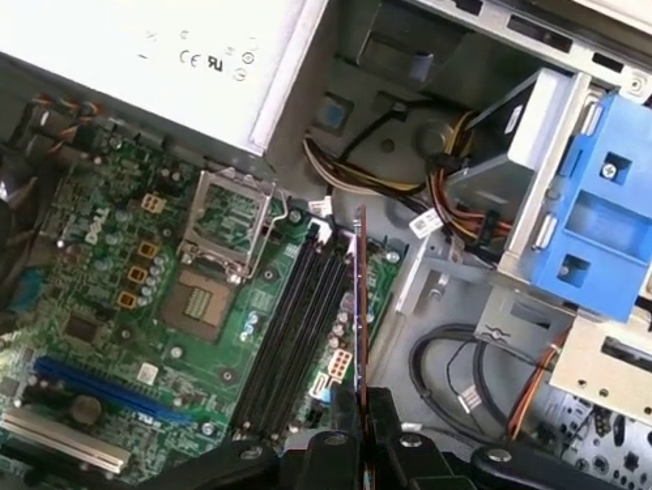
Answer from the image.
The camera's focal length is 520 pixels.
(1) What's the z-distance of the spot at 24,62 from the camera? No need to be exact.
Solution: About 0.21 metres.
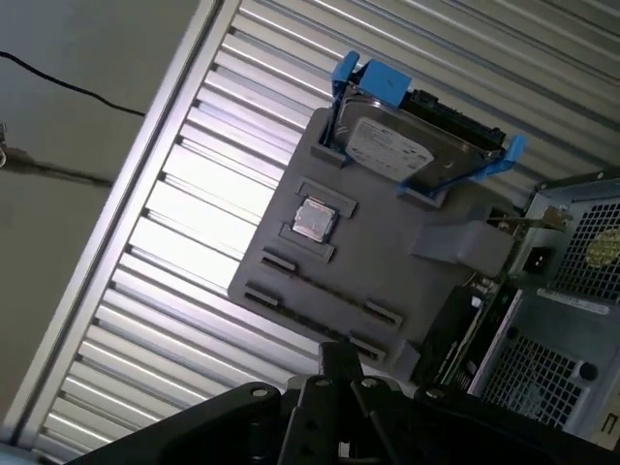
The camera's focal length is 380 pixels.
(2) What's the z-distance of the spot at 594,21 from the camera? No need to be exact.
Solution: About 0.38 metres.
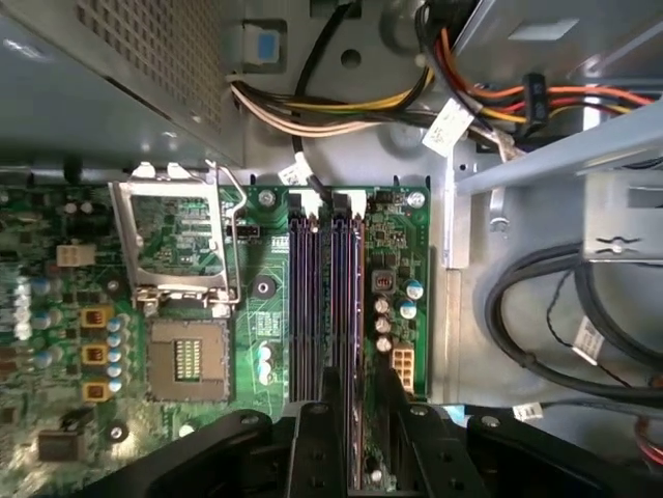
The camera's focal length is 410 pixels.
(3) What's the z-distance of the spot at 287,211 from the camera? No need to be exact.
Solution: About 0.20 metres.
